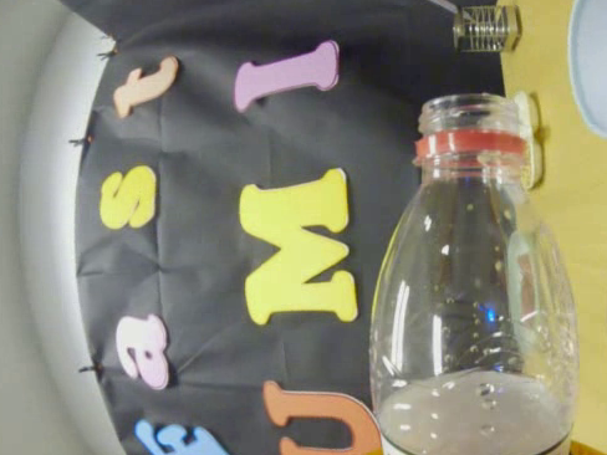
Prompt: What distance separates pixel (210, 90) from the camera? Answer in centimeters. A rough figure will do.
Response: Maybe 97 cm.

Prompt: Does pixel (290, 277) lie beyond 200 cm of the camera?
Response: No.

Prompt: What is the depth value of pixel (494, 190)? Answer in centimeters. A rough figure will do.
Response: Depth: 9 cm.

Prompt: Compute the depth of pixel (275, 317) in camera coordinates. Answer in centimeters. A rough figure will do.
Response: Close to 88 cm.

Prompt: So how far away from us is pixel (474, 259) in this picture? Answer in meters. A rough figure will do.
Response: Estimated at 0.09 m.

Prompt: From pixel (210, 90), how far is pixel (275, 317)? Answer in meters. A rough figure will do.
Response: Somewhere around 0.66 m.

